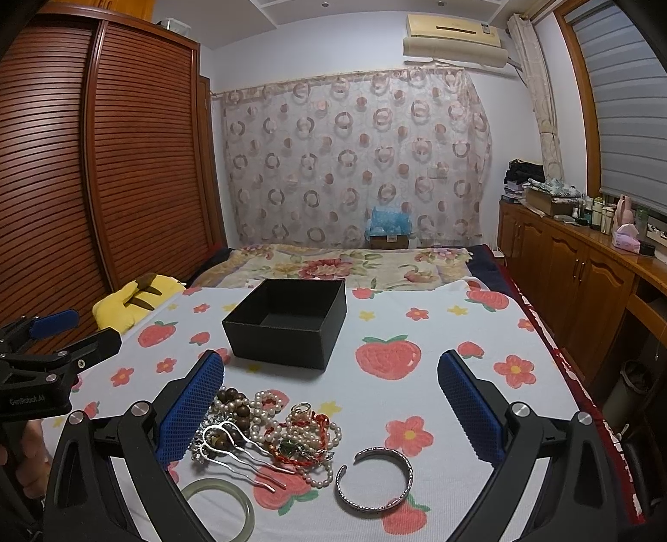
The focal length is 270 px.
- checking depth order, pixel [136, 248] or pixel [280, 194] nearer the camera?
- pixel [136, 248]
- checking depth order, pixel [239, 462] or pixel [378, 56] nearer the camera?
- pixel [239, 462]
- checking depth order, pixel [448, 260] or pixel [269, 301] nearer the camera?
- pixel [269, 301]
- Compute the depth of pixel [505, 275] in camera coordinates. Roughly is fine.
- 1070 millimeters
- What's the 3D distance pixel [239, 462] to pixel [280, 194]? Roughly is fine.
- 2244 millimeters
